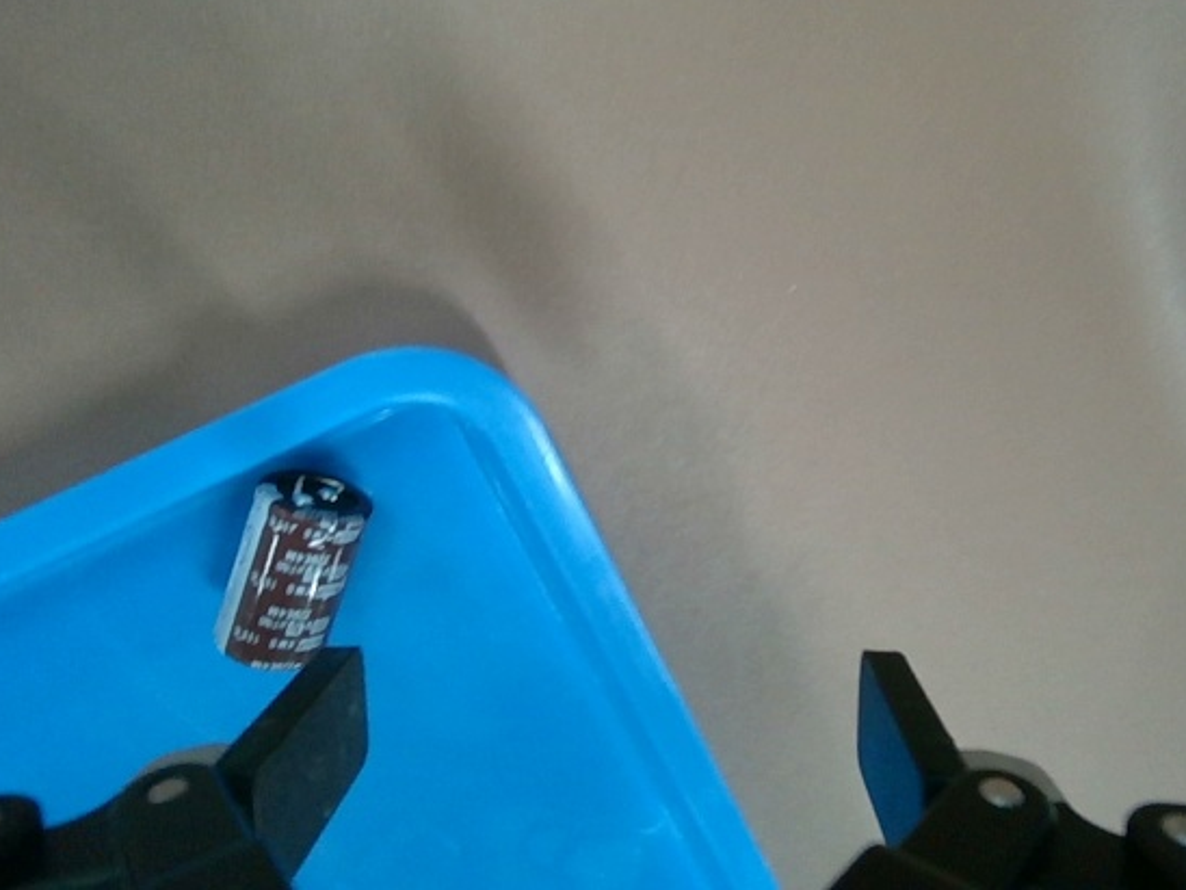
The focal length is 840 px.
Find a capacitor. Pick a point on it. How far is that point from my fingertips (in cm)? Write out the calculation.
Where the fingertips would meet: pixel (612, 696), depth ≈ 16.4 cm
Capacitor: pixel (293, 570), depth ≈ 21.1 cm
Forward = object depth - fingertip depth = 21.1 - 16.4 = 4.7 cm
Right of the fingertips ≈ -8.4 cm
Down from the fingertips ≈ -1.4 cm
Straight-line distance = √(forward² + right² + down²) = √(4.7² + (-8.4)² + (-1.4)²) = 9.7 cm
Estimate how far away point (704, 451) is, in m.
0.266
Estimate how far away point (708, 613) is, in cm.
28.3
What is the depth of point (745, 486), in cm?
27.4
